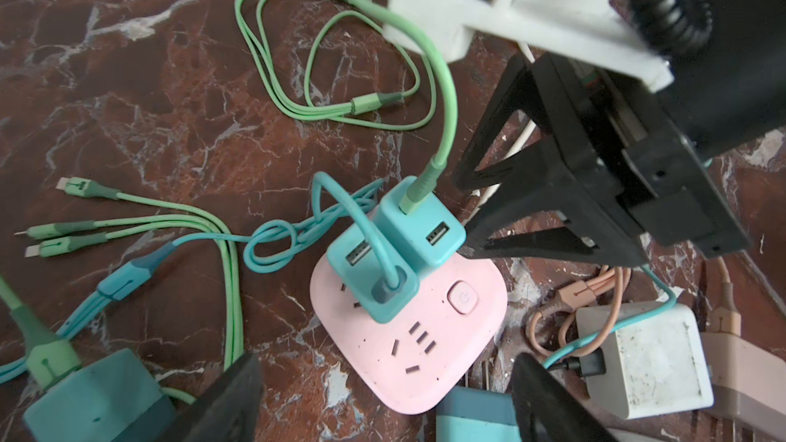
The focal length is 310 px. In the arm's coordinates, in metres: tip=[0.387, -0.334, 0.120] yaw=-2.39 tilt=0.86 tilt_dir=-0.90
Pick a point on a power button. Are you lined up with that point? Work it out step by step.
Power button: at (460, 297)
Where the gripper would land if lowered straight down: (372, 354)
Gap right in the picture ~ 0.050 m
Gap up in the picture ~ 0.027 m
Picture right, in the arm's axes = (cos(yaw), sin(yaw)) = (cos(-2.39), sin(-2.39)) = (-0.731, -0.683)
Picture up, in the arm's axes = (-sin(yaw), cos(yaw)) = (0.683, -0.731)
Move = gap right * picture right + gap up * picture up = 0.050 * (-0.731, -0.683) + 0.027 * (0.683, -0.731) = (-0.018, -0.054) m
Target = tip + move = (0.387, -0.334) + (-0.018, -0.054) = (0.369, -0.388) m
Distance to move = sqrt((-0.018)**2 + (-0.054)**2) = 0.057 m
Lined up (within 0.02 m)? 0.057 >= 0.02, so no
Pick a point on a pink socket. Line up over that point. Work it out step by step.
Pink socket: at (421, 340)
Where the gripper would land if lowered straight down: (372, 354)
Gap right in the picture ~ 0.027 m
Gap up in the picture ~ 0.007 m
Picture right, in the arm's axes = (cos(yaw), sin(yaw)) = (cos(-2.39), sin(-2.39)) = (-0.731, -0.683)
Picture up, in the arm's axes = (-sin(yaw), cos(yaw)) = (0.683, -0.731)
Move = gap right * picture right + gap up * picture up = 0.027 * (-0.731, -0.683) + 0.007 * (0.683, -0.731) = (-0.015, -0.024) m
Target = tip + move = (0.387, -0.334) + (-0.015, -0.024) = (0.372, -0.358) m
Distance to move = sqrt((-0.015)**2 + (-0.024)**2) = 0.028 m
Lined up before the move (within 0.02 m)? 0.028 >= 0.02, so no
